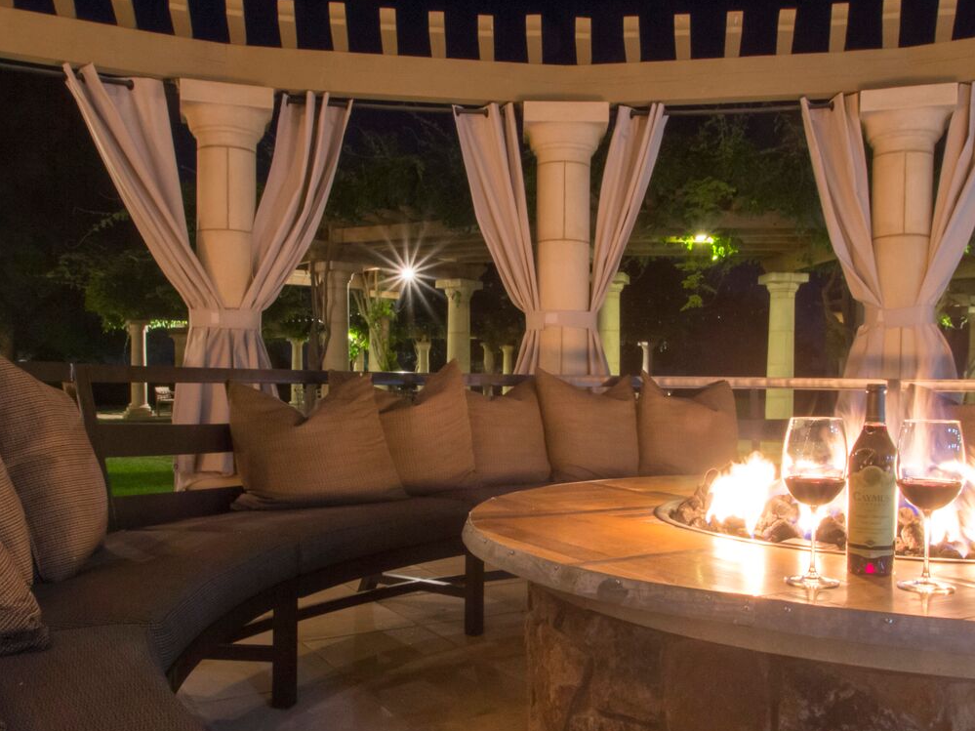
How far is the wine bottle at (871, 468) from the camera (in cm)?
149.9
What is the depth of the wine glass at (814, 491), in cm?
149.7
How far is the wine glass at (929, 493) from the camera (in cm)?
150.6
